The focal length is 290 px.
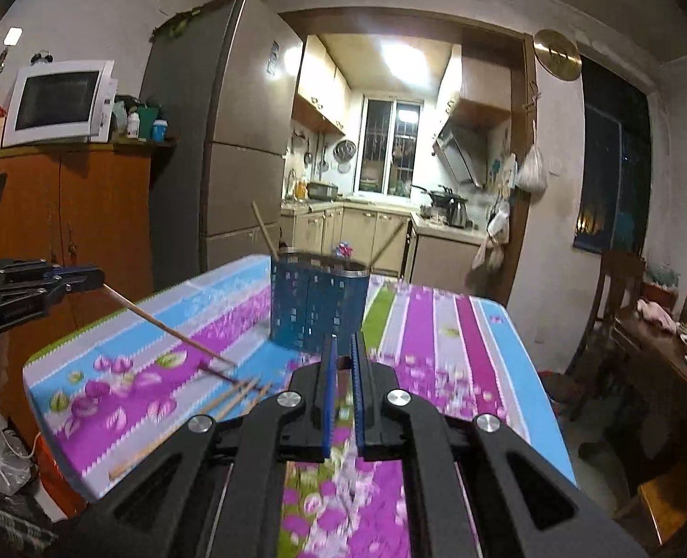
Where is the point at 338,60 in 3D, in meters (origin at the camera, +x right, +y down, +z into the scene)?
(-0.050, -2.251, 2.314)

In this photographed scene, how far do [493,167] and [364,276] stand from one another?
2.062 meters

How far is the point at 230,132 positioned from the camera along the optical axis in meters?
0.926

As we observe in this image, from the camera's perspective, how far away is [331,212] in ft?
9.064

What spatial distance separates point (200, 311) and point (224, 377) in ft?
0.691

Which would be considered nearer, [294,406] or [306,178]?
[294,406]

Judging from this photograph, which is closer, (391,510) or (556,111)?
(391,510)

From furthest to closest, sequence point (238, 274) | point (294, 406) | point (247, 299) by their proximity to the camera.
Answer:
point (238, 274) → point (247, 299) → point (294, 406)

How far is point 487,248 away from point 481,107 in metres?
0.957

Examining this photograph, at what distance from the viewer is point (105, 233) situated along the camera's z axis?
0.723 m

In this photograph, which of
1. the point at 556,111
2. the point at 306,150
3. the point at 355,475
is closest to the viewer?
the point at 355,475

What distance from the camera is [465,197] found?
2574 millimetres

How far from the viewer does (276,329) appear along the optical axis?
0.441m

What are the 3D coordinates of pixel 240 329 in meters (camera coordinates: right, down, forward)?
(-0.178, 0.088, 0.468)

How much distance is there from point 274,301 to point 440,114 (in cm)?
280.9

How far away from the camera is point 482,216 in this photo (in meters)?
2.163

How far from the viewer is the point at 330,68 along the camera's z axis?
2282 mm

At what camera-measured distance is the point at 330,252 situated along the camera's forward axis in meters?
2.962

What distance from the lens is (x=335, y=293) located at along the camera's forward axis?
0.388 meters

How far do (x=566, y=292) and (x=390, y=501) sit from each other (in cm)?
173.1

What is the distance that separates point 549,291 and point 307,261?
1.554 meters

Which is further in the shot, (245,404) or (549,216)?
(549,216)

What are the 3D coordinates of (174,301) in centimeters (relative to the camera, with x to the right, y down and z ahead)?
(-35.5, 4.8, 52.5)
